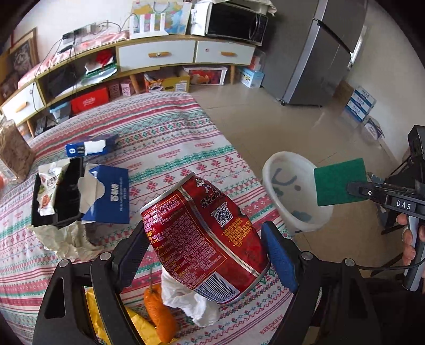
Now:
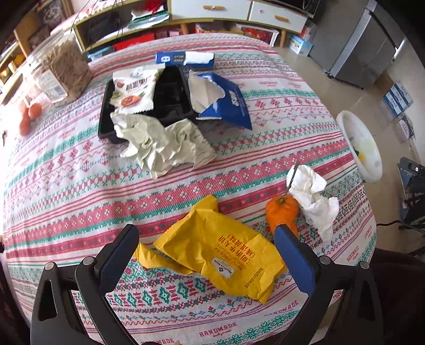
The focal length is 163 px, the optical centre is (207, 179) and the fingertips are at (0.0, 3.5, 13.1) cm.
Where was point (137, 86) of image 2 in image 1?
[52, 183]
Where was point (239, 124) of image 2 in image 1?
[116, 221]
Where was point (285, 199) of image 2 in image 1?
[156, 289]
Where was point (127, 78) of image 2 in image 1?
[46, 174]
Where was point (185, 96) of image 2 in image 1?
[79, 195]
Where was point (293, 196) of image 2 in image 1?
[161, 289]
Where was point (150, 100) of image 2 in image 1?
[52, 206]
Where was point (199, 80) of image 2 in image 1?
[89, 176]
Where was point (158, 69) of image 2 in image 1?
[63, 167]
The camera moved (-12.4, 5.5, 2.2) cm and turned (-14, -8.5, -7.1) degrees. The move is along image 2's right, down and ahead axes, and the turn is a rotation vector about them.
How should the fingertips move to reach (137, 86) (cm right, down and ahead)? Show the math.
Same point in image 1: (52, 183)
Lens distortion: too large to triangulate
Depth ≈ 17.7 cm
Right of the camera ≈ -9.4 cm
Down from the camera ≈ -12.3 cm
From the fingertips = (right, down, depth) − fingertips = (-9.4, -12.3, 17.7) − (0.0, 3.5, 13.1) = (-9.4, -15.8, 4.6) cm
Would closing now pinch that exact spot? no
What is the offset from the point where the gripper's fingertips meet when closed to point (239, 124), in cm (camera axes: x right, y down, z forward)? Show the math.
Same point in image 1: (116, 221)
Lens distortion: too large to triangulate
Depth ≈ 16.8 cm
Right of the camera ≈ 3.5 cm
Down from the camera ≈ -6.0 cm
From the fingertips = (right, down, depth) − fingertips = (3.5, -6.0, 16.8) − (0.0, 3.5, 13.1) = (3.5, -9.5, 3.7) cm
Would closing now pinch that exact spot? no
